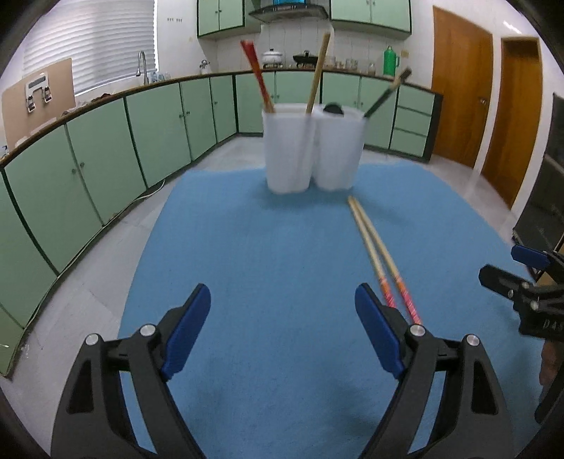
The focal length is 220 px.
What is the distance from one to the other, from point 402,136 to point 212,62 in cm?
250.0

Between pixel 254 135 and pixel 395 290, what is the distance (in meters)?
2.45

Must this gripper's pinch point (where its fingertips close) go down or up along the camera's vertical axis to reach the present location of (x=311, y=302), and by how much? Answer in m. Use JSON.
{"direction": "down", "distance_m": 0.028}

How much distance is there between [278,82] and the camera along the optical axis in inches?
71.12

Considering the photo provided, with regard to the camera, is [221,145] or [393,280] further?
[221,145]

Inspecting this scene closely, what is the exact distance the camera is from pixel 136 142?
1082mm

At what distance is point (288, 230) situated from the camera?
258 mm

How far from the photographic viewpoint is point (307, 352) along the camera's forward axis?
0.15m

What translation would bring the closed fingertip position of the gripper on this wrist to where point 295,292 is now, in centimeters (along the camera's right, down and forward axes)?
(1.1, 2.1, 6.2)

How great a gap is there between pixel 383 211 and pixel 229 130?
7.396 ft

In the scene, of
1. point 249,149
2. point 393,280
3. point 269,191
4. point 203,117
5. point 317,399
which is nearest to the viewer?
point 317,399

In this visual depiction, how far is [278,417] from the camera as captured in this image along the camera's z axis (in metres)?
0.11

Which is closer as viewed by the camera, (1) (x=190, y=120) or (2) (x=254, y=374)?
(2) (x=254, y=374)

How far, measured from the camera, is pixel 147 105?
1.04 meters

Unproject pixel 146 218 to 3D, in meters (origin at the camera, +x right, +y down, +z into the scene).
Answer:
(-0.838, -0.078, 1.132)

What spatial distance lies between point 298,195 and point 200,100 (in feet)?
5.83

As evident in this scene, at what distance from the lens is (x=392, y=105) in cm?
159.0

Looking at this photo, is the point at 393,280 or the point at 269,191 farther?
the point at 269,191

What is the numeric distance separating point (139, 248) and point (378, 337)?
1.16 meters

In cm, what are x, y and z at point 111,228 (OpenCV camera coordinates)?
(-109.6, -1.9, 106.2)

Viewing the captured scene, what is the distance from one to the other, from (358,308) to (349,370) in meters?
0.07

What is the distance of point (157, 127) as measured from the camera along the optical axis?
1.20 metres

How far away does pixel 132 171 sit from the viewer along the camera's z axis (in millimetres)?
1125

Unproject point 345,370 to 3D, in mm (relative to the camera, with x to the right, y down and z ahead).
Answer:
(47, 105, 135)

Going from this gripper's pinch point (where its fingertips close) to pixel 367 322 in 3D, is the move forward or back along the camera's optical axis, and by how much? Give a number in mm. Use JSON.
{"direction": "back", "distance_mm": 37}

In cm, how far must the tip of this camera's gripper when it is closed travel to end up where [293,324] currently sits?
5.7

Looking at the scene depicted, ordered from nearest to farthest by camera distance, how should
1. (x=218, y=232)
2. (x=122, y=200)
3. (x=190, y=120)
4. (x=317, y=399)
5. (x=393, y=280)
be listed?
(x=317, y=399) → (x=393, y=280) → (x=218, y=232) → (x=122, y=200) → (x=190, y=120)
